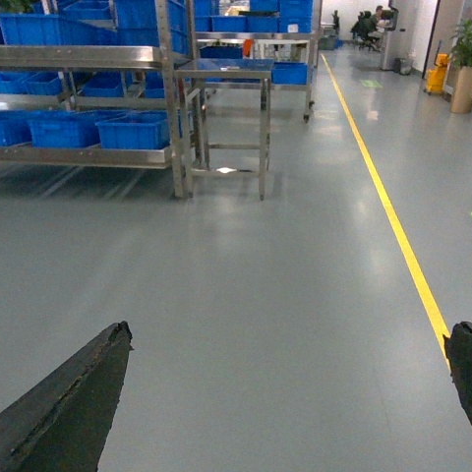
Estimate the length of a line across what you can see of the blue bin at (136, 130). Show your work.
Real size ~ 39.1 cm
Endpoints: (99, 130), (168, 130)
Size in the image = 168 - 99 = 69 px
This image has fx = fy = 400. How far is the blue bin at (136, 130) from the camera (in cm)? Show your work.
Depth = focal length * real size / size in the image = 400 * 39.1 / 69 = 226.7 cm
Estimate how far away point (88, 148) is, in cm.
230.3
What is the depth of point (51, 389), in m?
0.07
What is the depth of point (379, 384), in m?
1.29
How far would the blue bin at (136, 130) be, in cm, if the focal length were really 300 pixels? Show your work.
Depth = focal length * real size / size in the image = 300 * 39.1 / 69 = 170.0 cm
